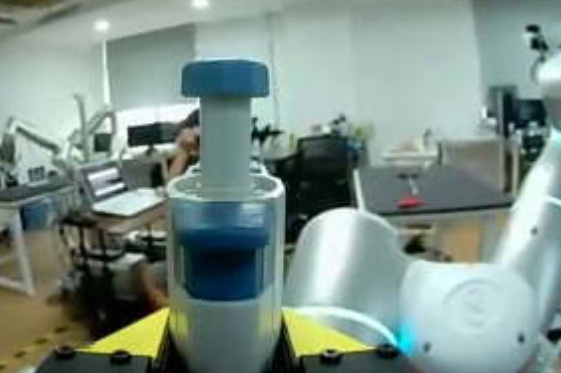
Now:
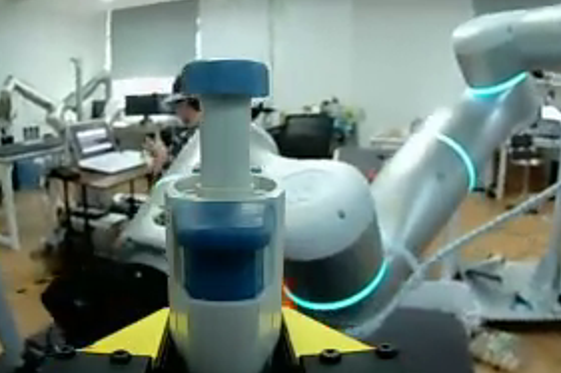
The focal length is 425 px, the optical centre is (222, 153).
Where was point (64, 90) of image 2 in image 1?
[68, 128]
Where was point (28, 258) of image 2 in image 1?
[45, 304]
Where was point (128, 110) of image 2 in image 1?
[132, 141]
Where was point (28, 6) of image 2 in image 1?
[23, 42]
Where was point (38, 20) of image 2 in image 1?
[34, 56]
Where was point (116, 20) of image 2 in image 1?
[112, 51]
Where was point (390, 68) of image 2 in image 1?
[394, 80]
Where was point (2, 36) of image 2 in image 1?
out of view
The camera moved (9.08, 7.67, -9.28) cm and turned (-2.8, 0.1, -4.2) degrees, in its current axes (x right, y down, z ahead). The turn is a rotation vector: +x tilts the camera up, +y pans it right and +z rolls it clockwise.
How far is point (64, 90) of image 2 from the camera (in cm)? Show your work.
In image 1: (68, 128)
Lens distortion: too large to triangulate
Depth by eye ≈ 579.9 cm
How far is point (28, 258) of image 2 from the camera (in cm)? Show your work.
In image 1: (45, 304)
Lens distortion: too large to triangulate
Depth by eye ≈ 282.3 cm
